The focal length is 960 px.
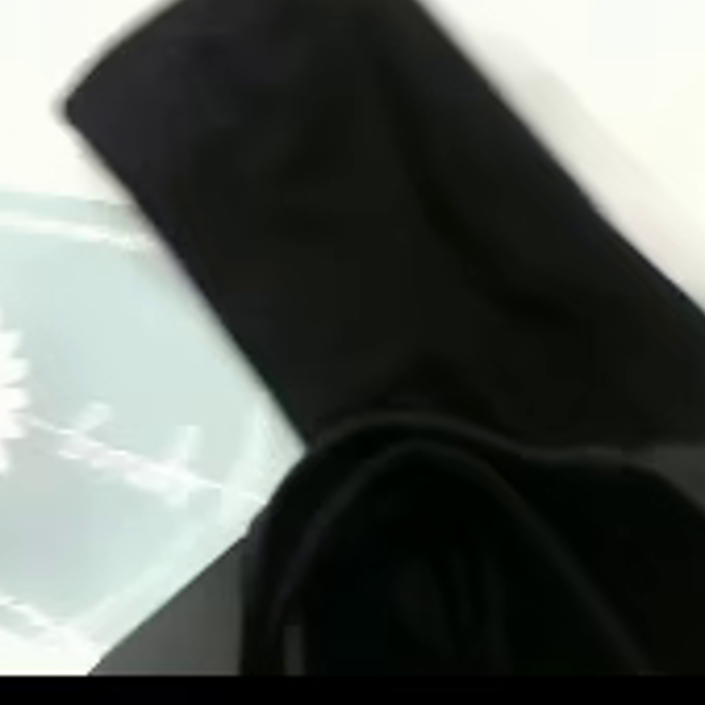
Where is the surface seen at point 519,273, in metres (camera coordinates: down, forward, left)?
(-0.034, 0.415, -0.070)

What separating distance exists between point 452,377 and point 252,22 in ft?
0.68

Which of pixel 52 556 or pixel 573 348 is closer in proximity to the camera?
pixel 573 348

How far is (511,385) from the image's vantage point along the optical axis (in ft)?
1.34

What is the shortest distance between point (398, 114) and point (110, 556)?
0.947 feet

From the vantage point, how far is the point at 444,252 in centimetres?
43.0

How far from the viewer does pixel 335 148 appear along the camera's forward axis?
17.96 inches

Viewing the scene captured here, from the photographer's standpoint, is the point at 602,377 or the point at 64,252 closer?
the point at 602,377

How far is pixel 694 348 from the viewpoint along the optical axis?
1.259 feet

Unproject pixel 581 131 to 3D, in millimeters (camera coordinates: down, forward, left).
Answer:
(-91, 410, -94)

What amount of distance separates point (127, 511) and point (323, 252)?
0.19m

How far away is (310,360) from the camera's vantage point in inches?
17.71

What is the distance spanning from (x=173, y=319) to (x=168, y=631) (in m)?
0.38

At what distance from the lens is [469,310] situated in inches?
16.63

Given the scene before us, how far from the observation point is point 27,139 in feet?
1.86

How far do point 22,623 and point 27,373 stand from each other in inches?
6.05

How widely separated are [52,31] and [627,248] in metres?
0.36

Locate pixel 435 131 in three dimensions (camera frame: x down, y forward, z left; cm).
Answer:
(-9.9, 43.6, -3.7)

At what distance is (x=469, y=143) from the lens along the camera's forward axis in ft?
1.41

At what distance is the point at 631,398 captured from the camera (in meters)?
0.39

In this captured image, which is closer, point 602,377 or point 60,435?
point 602,377
